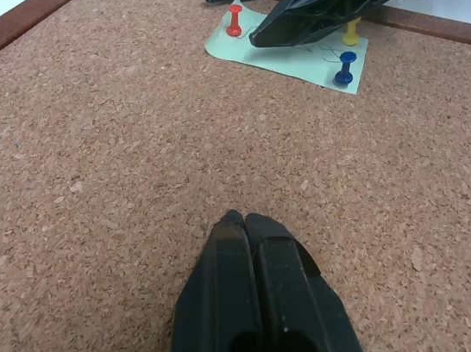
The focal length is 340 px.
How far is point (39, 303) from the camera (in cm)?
9.0
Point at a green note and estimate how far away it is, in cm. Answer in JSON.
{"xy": [313, 63], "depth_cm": 15.8}
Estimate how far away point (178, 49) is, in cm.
16.2
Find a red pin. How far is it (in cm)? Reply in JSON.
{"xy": [235, 30], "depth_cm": 16.9}
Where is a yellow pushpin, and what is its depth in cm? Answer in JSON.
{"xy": [349, 39], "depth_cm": 16.7}
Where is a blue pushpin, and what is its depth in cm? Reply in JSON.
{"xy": [343, 77], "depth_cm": 14.7}
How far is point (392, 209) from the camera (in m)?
0.113
